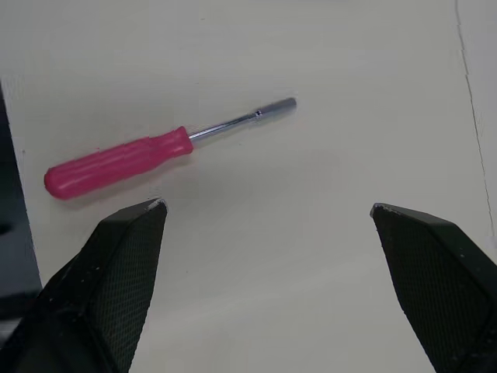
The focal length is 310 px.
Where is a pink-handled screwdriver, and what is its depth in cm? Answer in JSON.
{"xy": [74, 178], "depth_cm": 16.3}
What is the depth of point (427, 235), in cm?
7.2
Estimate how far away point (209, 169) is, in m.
0.202
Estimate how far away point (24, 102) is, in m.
0.174
